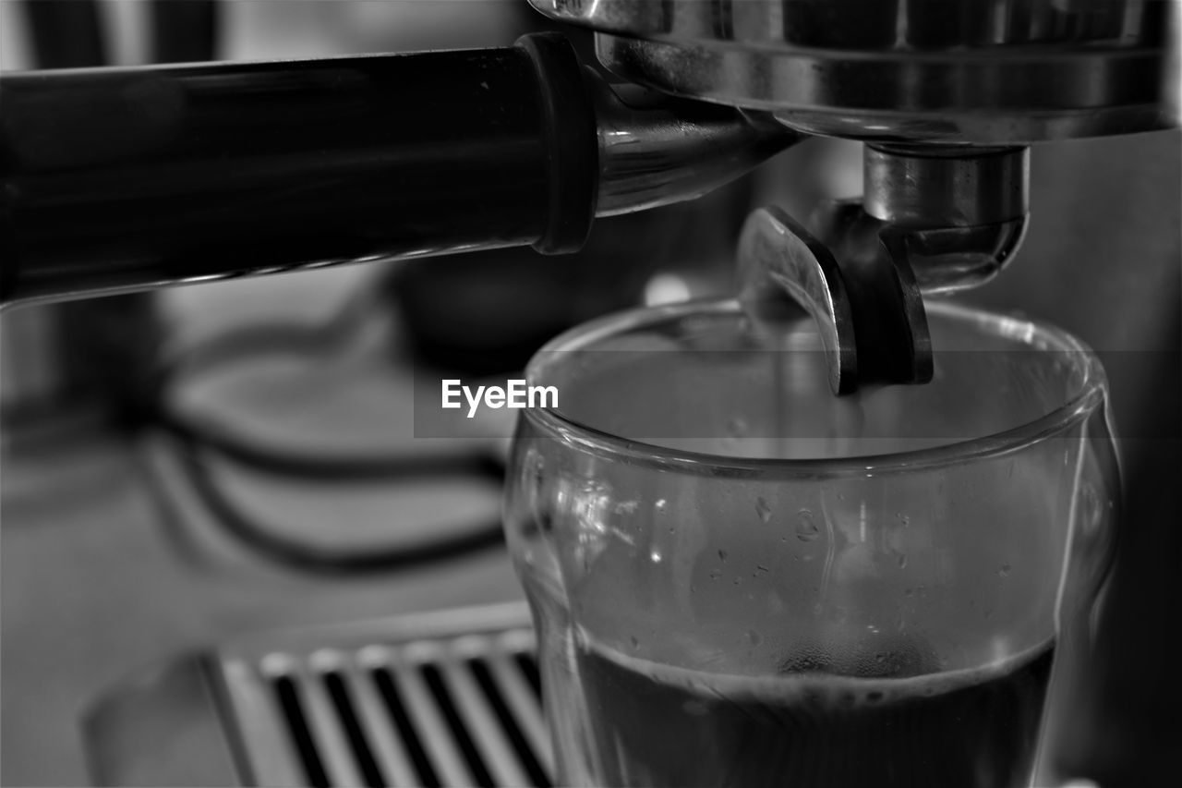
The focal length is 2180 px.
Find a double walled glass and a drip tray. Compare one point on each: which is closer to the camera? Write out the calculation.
Double walled glass: at (809, 552), depth ~ 27.4 cm
Drip tray: at (336, 708), depth ~ 37.9 cm
Compare the depths: 27.4 < 37.9
Closer to the camera: double walled glass
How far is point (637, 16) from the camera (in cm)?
25.5
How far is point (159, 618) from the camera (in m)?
0.412
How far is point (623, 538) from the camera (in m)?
0.283
